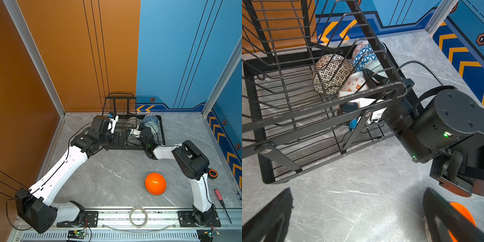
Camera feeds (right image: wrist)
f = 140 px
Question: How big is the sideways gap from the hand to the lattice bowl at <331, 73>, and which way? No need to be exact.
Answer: 6 centimeters to the left

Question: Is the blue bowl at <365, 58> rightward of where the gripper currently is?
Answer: yes

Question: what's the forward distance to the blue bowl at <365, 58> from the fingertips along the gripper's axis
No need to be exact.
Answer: approx. 35 centimeters

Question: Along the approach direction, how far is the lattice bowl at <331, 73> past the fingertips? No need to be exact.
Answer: approx. 29 centimeters

